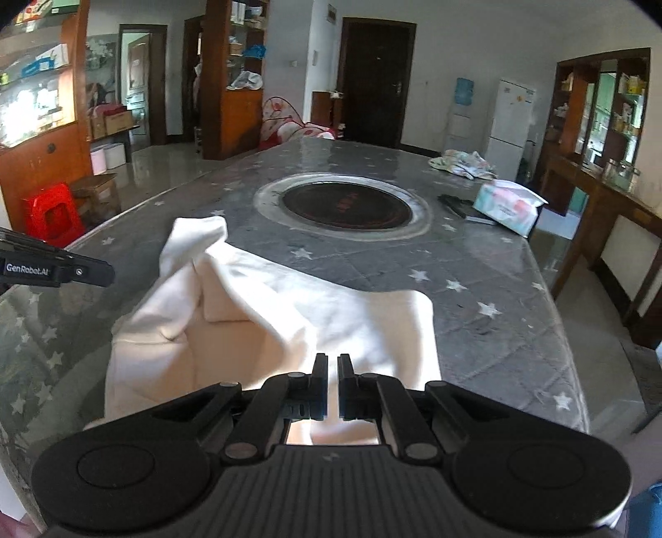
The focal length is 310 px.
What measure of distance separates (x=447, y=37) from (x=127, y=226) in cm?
454.9

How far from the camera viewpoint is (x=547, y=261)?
1.92 metres

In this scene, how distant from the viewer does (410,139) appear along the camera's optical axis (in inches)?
156.50

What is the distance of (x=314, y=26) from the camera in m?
2.76

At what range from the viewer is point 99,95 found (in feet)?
9.32

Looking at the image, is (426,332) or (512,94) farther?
(512,94)

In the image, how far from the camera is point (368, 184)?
0.64m

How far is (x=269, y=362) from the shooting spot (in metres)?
0.22

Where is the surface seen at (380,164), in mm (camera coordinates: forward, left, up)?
(791, -135, 334)

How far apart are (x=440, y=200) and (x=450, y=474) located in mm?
624

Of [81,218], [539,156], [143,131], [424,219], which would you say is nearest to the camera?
[424,219]

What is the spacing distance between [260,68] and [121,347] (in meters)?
4.10

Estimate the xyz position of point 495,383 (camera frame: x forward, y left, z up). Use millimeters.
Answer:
(235, -146, -87)

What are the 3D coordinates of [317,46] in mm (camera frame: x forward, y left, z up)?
(3016, 170, 3030)

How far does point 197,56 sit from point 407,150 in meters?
3.45

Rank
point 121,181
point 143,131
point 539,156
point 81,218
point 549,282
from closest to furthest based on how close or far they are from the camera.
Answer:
point 81,218, point 549,282, point 121,181, point 539,156, point 143,131

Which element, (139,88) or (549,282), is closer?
(549,282)

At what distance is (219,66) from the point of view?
2.51m

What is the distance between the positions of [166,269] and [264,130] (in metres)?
3.78

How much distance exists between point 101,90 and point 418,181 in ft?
16.15

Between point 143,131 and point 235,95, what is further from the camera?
point 143,131

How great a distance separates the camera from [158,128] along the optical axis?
3775 mm

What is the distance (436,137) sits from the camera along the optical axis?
380.2 cm
